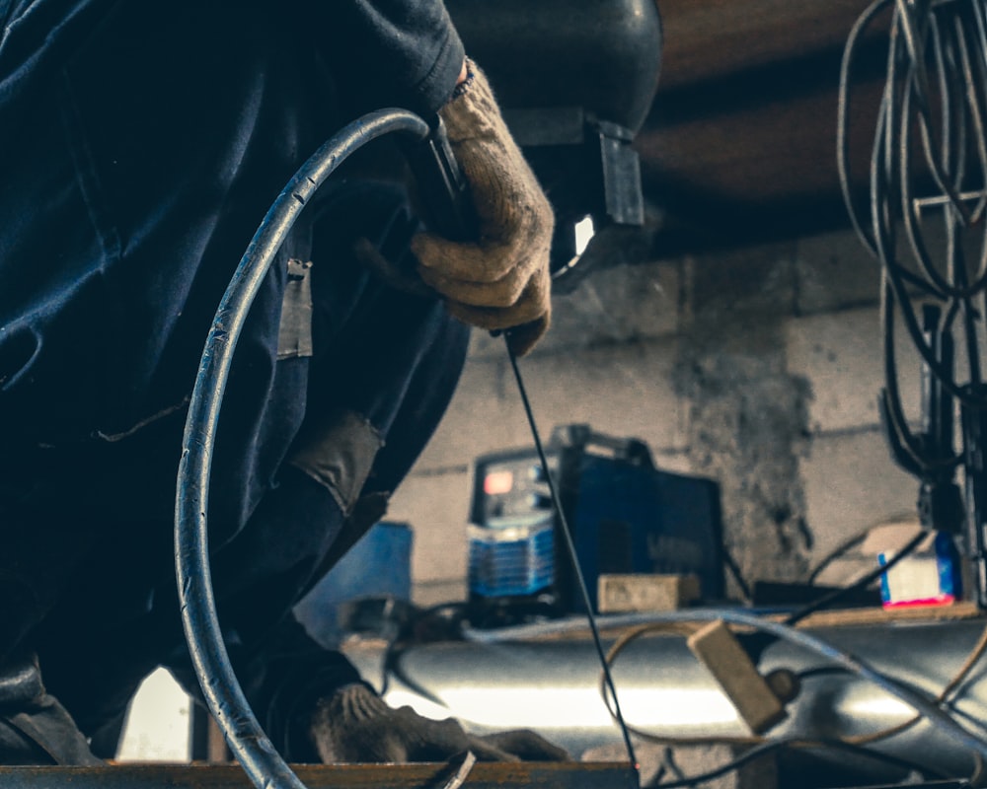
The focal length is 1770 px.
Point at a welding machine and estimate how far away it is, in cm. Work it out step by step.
Pixel: (596, 520)
Opposite edges: (470, 539), (719, 506)
Size in pixels = √((719 - 470)² + (539 - 506)²) = 251 px
Actual size ≈ 28.2 cm
Depth = focal length × actual size / size in pixels = 1770 × 28.2 / 251 = 198.9 cm
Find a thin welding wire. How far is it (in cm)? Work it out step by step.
Pixel: (572, 559)
Opposite edges: (507, 337), (638, 772)
Size in pixels = √((638 - 507)² + (772 - 337)²) = 454 px
Actual size ≈ 30.9 cm
Depth = focal length × actual size / size in pixels = 1770 × 30.9 / 454 = 120.5 cm
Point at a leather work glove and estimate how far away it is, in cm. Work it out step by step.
Pixel: (502, 227)
Opposite edges: (475, 65), (518, 355)
Size in pixels = √((518 - 475)² + (355 - 65)²) = 293 px
Actual size ≈ 19.7 cm
Depth = focal length × actual size / size in pixels = 1770 × 19.7 / 293 = 119.0 cm
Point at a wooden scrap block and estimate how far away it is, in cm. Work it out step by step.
Pixel: (645, 592)
Opposite edges: (596, 594), (699, 590)
Size in pixels = √((699 - 596)² + (594 - 590)²) = 103 px
Actual size ≈ 9.8 cm
Depth = focal length × actual size / size in pixels = 1770 × 9.8 / 103 = 168.4 cm
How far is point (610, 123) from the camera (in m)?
1.296
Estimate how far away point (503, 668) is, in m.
1.664
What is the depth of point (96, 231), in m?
1.090
